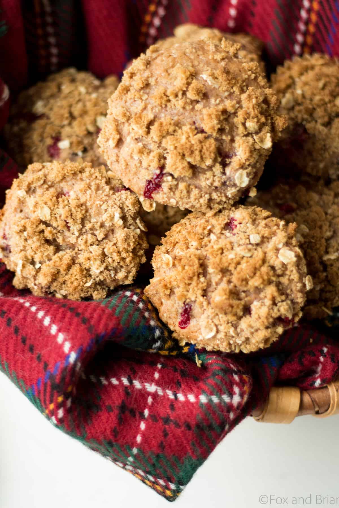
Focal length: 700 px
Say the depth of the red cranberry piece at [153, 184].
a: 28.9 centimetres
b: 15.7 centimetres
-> a
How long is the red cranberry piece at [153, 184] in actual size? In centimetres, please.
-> 1.4 centimetres
